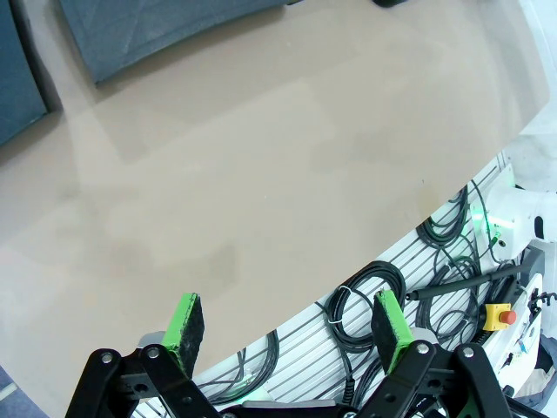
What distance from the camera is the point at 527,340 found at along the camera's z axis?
2.436 feet

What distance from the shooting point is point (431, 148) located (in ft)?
1.31

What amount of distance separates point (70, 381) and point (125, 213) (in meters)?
0.22

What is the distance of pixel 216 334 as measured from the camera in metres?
0.33

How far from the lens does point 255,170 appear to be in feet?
1.05

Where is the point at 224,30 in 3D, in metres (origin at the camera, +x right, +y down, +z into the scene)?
(-0.056, -0.189, 0.286)

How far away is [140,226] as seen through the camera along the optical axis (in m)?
0.29

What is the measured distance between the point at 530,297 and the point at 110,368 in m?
1.11

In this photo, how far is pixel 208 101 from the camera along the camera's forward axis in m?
0.29

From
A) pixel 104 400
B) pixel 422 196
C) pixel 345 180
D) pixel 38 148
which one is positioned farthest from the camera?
pixel 422 196

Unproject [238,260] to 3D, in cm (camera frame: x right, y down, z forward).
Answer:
(-4.1, 5.1, 32.5)

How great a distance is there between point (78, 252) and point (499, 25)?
80.2 cm

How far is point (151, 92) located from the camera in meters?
0.27

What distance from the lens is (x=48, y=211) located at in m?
0.25

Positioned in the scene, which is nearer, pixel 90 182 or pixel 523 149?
pixel 90 182

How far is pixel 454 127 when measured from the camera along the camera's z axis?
16.29 inches

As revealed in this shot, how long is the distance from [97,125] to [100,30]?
9.7 cm

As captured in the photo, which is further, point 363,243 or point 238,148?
point 363,243

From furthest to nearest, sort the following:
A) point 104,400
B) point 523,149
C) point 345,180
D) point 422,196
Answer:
point 523,149 > point 422,196 > point 345,180 > point 104,400

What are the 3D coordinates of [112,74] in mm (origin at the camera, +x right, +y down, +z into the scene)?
(-131, -109, 207)

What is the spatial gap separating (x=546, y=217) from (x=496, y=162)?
226 millimetres

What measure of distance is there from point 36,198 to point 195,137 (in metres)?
0.17

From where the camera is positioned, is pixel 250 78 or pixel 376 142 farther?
pixel 376 142
